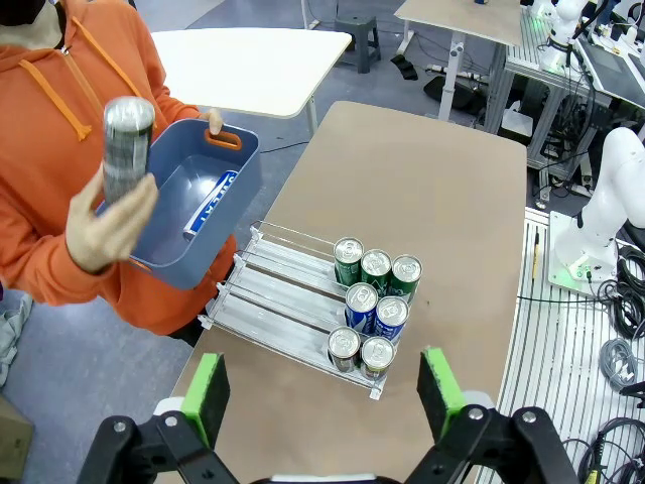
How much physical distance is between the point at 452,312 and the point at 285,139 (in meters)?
1.892

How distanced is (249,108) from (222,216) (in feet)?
2.255

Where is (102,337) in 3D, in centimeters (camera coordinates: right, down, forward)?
(-118.2, 49.6, 163.3)

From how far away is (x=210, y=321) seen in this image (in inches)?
27.75

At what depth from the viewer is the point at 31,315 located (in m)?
1.713

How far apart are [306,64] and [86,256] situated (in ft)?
3.628

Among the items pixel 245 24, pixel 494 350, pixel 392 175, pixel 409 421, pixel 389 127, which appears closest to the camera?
pixel 409 421

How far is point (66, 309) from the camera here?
1.728 m

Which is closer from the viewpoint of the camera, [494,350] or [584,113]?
[494,350]

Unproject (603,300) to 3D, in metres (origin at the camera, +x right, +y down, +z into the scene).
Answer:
(0.756, 0.154, 0.766)

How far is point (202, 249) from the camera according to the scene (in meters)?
0.507

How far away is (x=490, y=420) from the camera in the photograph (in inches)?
3.59

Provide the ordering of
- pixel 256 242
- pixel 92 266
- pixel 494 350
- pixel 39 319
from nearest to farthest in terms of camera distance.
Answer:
pixel 92 266, pixel 494 350, pixel 256 242, pixel 39 319

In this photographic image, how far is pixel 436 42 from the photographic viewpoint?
2979mm

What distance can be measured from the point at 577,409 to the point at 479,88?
2562 millimetres

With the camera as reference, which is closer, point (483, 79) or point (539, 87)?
point (539, 87)

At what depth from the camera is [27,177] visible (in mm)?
392

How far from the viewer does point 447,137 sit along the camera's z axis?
95.5 cm

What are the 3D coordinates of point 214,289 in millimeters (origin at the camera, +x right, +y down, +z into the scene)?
(-265, 110, 841)

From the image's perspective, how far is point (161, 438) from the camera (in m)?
0.087

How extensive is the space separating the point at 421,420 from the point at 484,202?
1.752ft

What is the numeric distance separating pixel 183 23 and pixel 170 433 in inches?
187.12

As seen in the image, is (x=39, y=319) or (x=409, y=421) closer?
(x=409, y=421)
